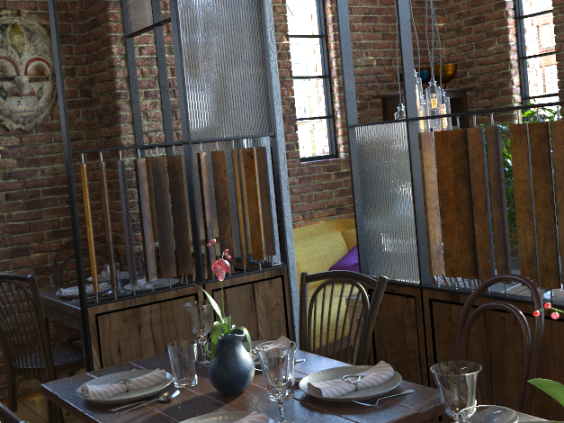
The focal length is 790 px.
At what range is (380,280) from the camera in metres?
2.67

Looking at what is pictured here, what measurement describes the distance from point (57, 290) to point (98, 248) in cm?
82

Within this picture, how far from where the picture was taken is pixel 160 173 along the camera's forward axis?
127 inches

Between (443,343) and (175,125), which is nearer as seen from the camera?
(443,343)

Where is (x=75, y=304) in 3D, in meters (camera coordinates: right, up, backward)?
(-0.96, -0.43, -3.68)

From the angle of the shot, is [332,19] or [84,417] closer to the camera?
[84,417]

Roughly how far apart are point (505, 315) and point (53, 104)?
317 centimetres

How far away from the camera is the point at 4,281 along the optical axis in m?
3.55

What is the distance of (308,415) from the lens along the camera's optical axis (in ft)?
6.35

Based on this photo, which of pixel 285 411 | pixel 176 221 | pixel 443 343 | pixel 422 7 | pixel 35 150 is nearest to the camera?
pixel 285 411

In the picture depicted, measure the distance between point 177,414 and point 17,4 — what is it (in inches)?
133

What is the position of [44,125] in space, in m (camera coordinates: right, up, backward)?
(-1.43, 0.52, -4.73)

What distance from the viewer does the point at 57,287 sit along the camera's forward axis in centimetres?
423

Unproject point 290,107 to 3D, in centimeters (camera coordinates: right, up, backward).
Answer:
(6, 76, -574)

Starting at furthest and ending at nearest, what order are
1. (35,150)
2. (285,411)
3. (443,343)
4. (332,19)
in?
(332,19) → (35,150) → (443,343) → (285,411)

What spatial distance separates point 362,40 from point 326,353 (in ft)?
12.6

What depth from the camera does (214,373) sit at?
6.93 feet

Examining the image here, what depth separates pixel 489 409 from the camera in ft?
4.41

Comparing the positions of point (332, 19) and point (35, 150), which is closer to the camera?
point (35, 150)

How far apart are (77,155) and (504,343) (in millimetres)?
3111

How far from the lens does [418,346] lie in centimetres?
289

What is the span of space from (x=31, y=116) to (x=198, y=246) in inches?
73.3

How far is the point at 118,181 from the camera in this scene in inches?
185
